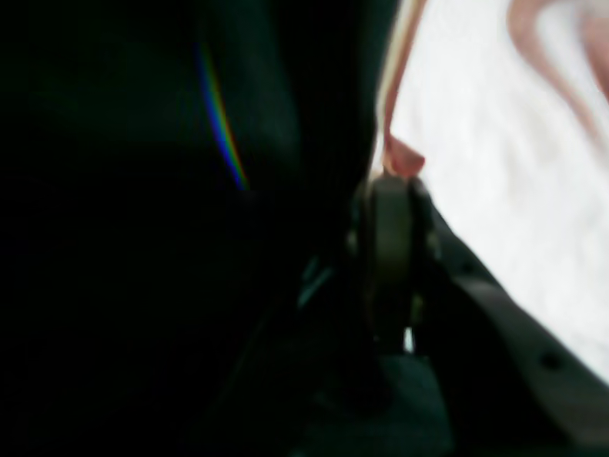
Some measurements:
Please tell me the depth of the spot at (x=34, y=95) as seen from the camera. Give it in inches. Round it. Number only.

5

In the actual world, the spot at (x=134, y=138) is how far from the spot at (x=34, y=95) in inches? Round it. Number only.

1

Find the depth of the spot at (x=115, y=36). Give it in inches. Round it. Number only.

5

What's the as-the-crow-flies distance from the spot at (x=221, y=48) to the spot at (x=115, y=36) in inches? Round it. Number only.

1

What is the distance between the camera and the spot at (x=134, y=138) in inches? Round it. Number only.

5

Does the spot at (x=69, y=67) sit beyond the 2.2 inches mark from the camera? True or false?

true

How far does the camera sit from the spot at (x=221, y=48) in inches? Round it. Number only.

5

